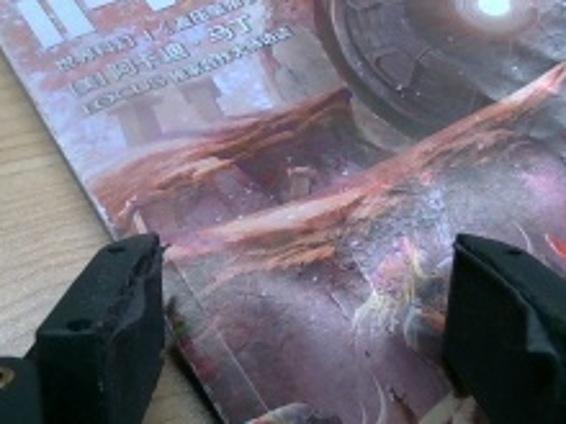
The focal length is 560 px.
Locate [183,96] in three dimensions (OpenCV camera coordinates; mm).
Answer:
(-24, -28, 137)

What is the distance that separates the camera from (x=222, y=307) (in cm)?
9.9

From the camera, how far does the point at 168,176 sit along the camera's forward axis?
119 millimetres

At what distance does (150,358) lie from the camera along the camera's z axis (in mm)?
85

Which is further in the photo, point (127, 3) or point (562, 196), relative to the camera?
point (127, 3)

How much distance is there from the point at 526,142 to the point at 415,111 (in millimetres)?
26

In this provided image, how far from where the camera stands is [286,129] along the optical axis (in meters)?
0.130

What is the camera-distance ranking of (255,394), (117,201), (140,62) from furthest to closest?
(140,62), (117,201), (255,394)

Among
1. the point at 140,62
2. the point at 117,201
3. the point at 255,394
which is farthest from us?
the point at 140,62

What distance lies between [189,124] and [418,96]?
2.20 inches

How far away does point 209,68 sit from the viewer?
0.470 feet

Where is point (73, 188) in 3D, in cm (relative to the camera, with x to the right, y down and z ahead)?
(-4.7, -0.5, 12.4)

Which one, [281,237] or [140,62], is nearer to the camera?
[281,237]

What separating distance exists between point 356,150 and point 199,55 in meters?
0.051

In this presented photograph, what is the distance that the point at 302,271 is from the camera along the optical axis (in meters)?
0.105

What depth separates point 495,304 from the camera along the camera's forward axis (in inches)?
3.27

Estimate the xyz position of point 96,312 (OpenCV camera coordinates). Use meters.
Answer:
(-0.024, 0.013, 0.069)

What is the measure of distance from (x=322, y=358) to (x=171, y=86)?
0.079m

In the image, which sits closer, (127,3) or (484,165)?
(484,165)

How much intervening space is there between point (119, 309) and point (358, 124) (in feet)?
0.258

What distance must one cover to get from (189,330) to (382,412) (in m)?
0.036

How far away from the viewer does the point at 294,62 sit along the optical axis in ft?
0.477

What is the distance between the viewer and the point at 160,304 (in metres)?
0.093
